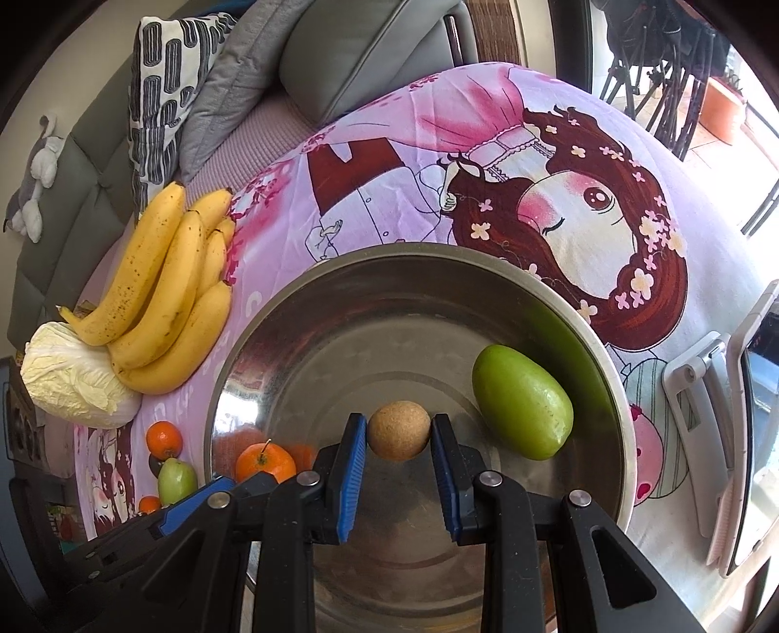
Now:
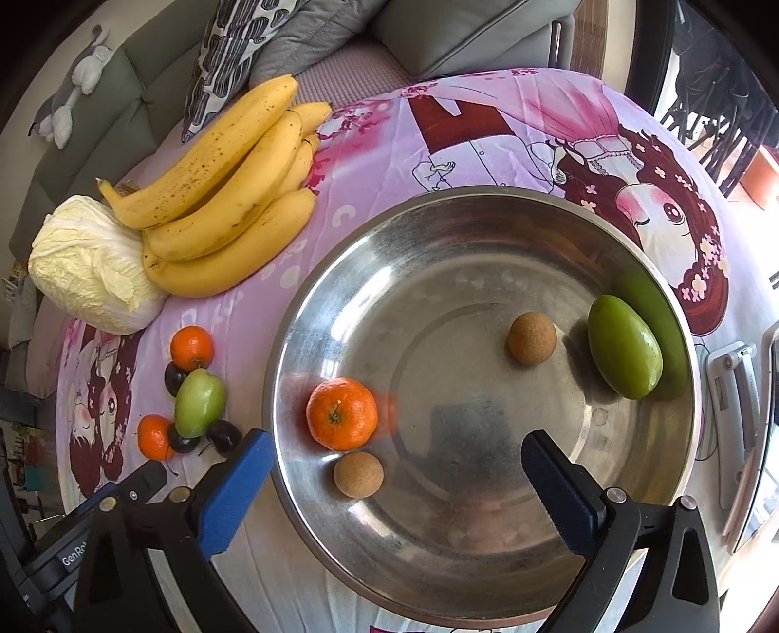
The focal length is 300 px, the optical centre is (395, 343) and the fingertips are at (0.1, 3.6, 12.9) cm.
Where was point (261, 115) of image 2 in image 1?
[158, 230]
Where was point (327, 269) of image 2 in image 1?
[232, 370]
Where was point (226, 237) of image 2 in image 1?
[164, 344]
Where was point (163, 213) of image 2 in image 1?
[112, 332]
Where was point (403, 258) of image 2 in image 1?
[294, 344]
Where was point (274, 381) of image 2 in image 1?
[210, 470]
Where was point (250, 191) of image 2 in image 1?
[170, 301]
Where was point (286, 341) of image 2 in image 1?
[211, 437]
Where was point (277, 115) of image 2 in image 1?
[175, 224]
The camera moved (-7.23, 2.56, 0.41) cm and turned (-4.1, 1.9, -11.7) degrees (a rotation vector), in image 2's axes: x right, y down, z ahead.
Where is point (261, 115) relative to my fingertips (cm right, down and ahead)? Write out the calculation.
In image 1: (158, 230)
Lens distortion: too large to triangulate
Estimated depth ~ 14.9 cm
Right of the camera ~ -9.4 cm
Down from the camera ~ -16.0 cm
From the fingertips = (right, down, depth) - fingertips = (-9.4, -16.0, 14.9) - (0.1, 3.6, 12.9) = (-9.5, -19.6, 2.0) cm
Between the fingers? no
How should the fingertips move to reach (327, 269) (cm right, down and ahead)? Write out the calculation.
In image 1: (232, 370)
Lens distortion: too large to triangulate
Estimated depth ~ 15.9 cm
Right of the camera = (x - centre x) * depth / focal length = (327 - 395) * 15.9 / 300 = -3.6 cm
Down from the camera = (y - centre y) * depth / focal length = (269 - 343) * 15.9 / 300 = -3.9 cm
From the fingertips = (right, down, depth) - fingertips = (-3.6, -3.9, 15.9) - (0.1, 3.6, 12.9) = (-3.7, -7.5, 3.0) cm
Between the fingers? no
